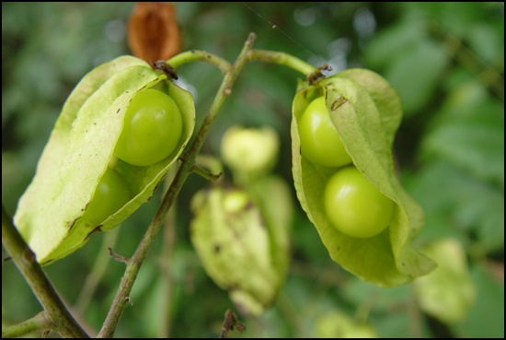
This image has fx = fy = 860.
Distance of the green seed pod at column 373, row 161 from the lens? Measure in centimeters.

16.9 cm

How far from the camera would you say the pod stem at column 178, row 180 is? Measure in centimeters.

15.6 cm

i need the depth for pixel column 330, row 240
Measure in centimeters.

17.4 cm

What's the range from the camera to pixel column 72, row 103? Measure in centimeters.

18.1 cm

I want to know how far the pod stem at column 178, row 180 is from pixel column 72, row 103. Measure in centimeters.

3.8 cm

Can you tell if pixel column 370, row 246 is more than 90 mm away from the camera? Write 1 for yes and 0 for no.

1

